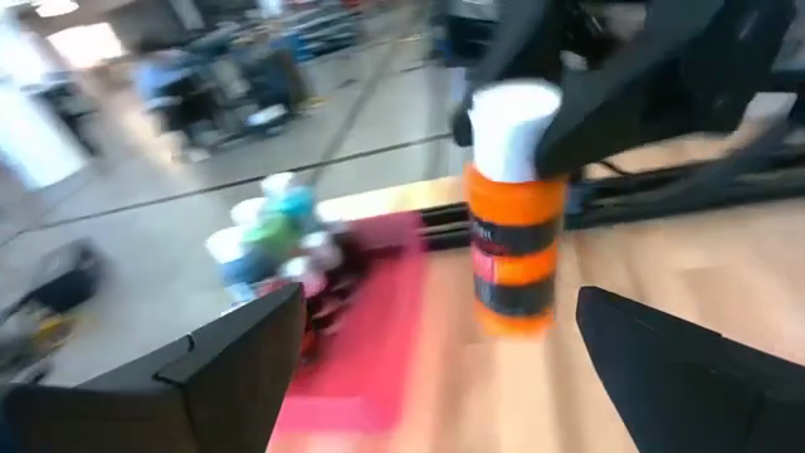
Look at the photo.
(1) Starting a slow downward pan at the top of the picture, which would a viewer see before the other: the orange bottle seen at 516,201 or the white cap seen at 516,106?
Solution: The white cap.
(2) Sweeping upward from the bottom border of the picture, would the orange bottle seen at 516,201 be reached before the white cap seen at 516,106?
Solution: Yes.
